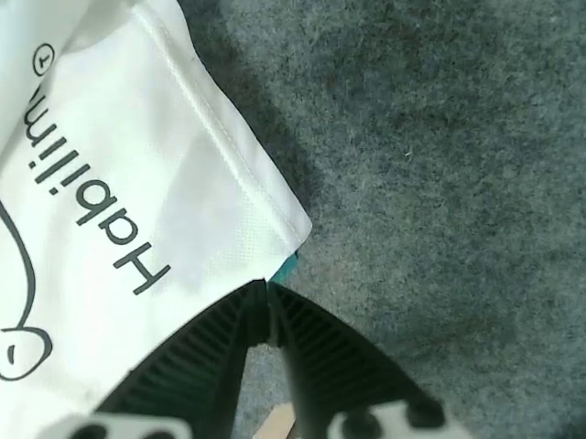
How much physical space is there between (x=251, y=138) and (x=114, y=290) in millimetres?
85

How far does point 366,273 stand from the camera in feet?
0.759

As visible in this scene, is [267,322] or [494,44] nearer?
[267,322]

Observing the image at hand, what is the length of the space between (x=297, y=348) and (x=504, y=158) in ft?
0.555

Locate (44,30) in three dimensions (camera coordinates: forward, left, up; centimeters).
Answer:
(14.3, 8.6, 6.6)

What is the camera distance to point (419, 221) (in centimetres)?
22.3

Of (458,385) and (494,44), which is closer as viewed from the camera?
(494,44)

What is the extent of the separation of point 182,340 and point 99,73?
0.108 meters

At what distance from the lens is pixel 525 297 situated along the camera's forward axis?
0.234m

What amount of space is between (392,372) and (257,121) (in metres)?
0.152

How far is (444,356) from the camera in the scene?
24.4cm

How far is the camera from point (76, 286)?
0.556 feet

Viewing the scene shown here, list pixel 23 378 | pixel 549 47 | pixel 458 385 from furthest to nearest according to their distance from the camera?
1. pixel 458 385
2. pixel 549 47
3. pixel 23 378

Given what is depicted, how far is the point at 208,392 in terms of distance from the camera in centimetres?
8.5

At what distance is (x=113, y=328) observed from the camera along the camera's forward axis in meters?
0.179

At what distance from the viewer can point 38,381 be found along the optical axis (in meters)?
0.184

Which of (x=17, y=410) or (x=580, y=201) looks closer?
(x=17, y=410)

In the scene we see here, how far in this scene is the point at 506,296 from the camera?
23.4cm

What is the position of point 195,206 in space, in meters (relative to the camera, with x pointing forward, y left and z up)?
(0.171, 0.040, 0.006)

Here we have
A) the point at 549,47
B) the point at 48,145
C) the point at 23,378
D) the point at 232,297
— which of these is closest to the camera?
the point at 232,297

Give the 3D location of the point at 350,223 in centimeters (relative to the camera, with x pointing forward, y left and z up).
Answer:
(22.4, -3.2, -0.2)

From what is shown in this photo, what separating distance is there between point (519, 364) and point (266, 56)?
225 millimetres

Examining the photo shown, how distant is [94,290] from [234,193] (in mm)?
70
